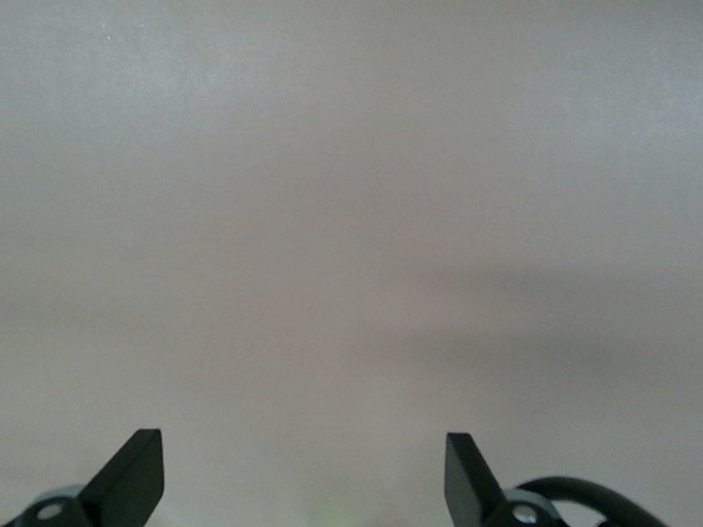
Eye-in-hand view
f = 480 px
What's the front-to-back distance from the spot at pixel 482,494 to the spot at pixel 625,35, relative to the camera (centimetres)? 40.8 centimeters
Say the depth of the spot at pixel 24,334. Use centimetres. 60.4 centimeters
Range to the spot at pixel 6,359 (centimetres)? 61.3 centimeters
